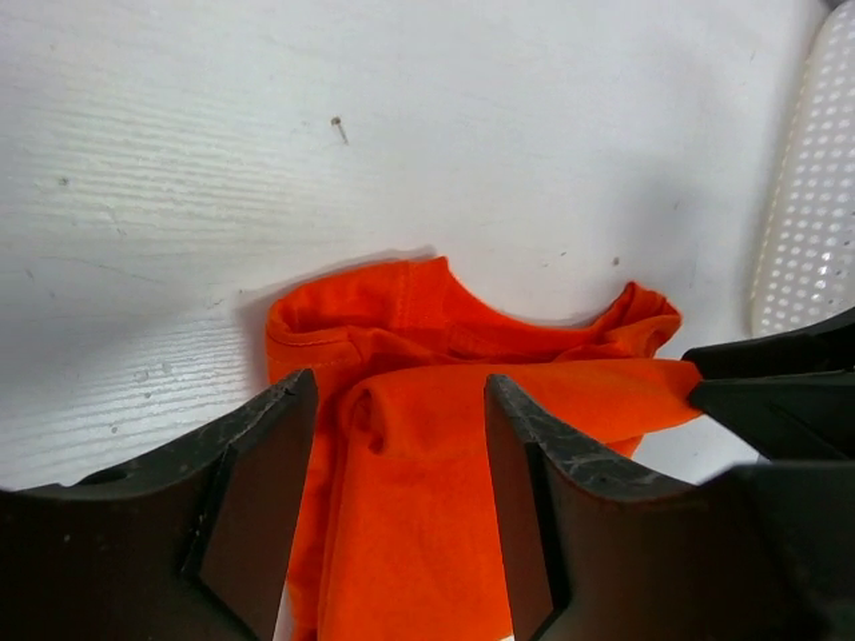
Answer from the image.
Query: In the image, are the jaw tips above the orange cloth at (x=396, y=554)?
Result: Yes.
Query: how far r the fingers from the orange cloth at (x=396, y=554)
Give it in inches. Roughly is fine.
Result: About 4 in.
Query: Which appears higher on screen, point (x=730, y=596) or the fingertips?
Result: The fingertips.
